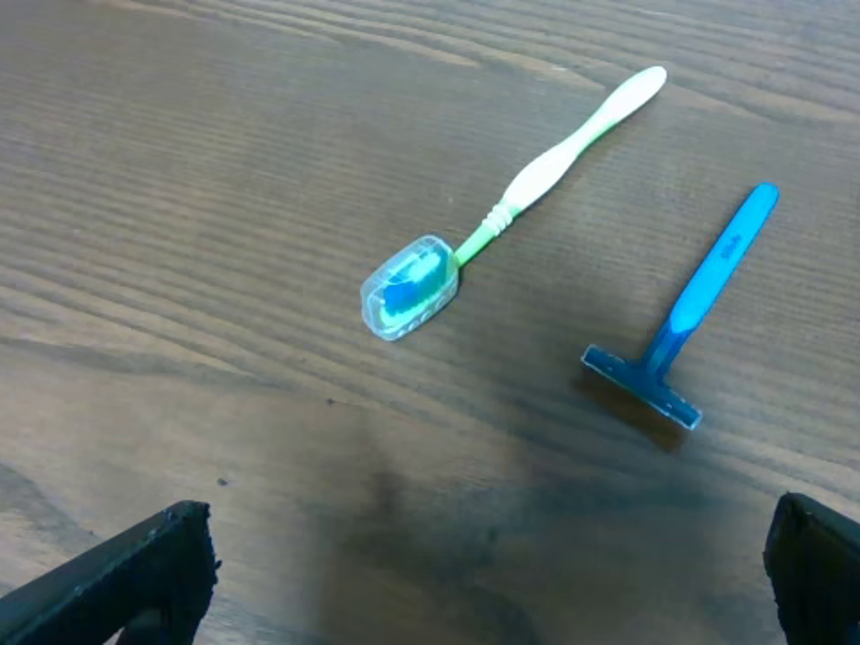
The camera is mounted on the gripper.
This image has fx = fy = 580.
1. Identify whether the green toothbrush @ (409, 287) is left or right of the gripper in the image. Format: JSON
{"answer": "left"}
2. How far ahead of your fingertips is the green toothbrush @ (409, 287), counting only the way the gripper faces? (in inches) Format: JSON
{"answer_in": 4}
